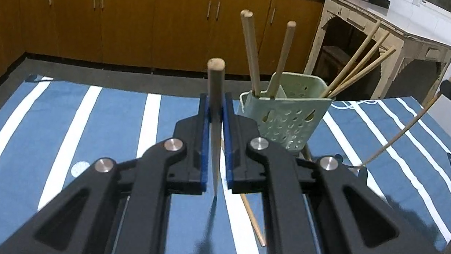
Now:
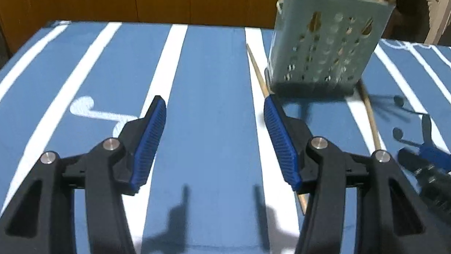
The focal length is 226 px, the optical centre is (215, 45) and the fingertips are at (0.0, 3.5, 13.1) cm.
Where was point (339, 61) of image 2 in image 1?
[287, 137]
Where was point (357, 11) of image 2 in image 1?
[302, 107]
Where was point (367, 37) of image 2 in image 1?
[310, 121]
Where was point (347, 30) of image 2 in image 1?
[293, 119]
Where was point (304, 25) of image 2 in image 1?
[260, 119]
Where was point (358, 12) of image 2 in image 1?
[303, 107]
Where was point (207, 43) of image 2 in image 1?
[179, 113]
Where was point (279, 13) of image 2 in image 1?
[242, 107]
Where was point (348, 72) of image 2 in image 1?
[295, 143]
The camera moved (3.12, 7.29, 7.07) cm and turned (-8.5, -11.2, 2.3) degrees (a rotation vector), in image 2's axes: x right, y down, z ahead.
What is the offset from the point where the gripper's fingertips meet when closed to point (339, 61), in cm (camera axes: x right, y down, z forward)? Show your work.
Match in image 1: (287, 137)
Lens distortion: too large to triangulate
Depth by eye ~ 24.0 cm
Right of the camera ~ 14.8 cm
Down from the camera ~ 2.0 cm
Offset = (right, down, depth) - fingertips = (14.8, 2.0, 24.0) - (0.0, 3.5, 13.1) = (14.8, -1.5, 10.9) cm
Between the fingers? no
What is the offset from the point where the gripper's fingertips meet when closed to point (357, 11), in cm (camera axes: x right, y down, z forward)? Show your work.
Match in image 1: (302, 107)
Lens distortion: too large to triangulate
Depth by eye ~ 19.7 cm
Right of the camera ~ 14.5 cm
Down from the camera ~ -3.5 cm
Offset = (right, down, depth) - fingertips = (14.5, -3.5, 19.7) - (0.0, 3.5, 13.1) = (14.5, -7.0, 6.6) cm
Between the fingers? no
